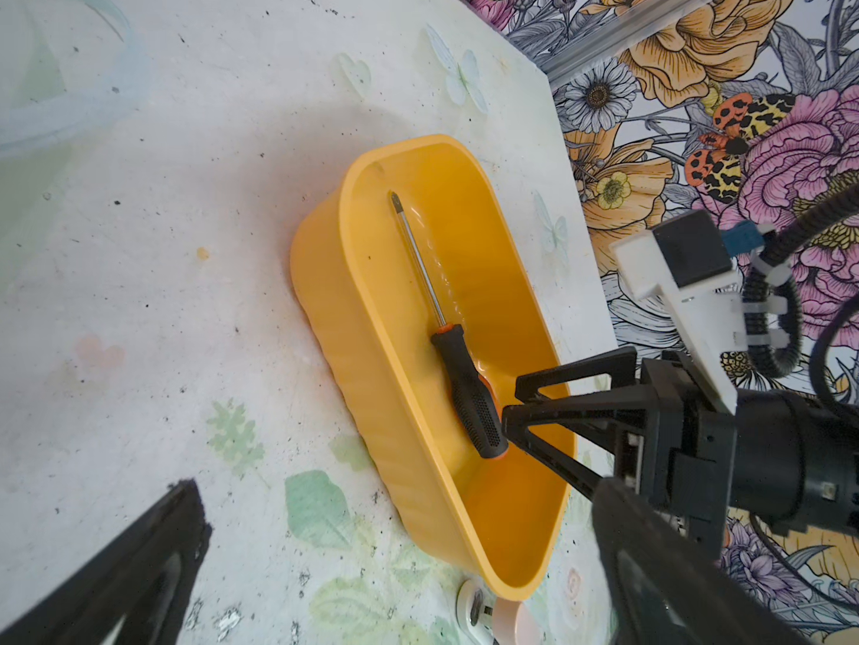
The lateral correction needed for the yellow bin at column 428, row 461 is to the right.
The arm's lateral step to align the jaws with the screwdriver is 56 mm right.
Along the gripper's pointing direction, the yellow bin lies ahead of the fingertips by 71 mm.
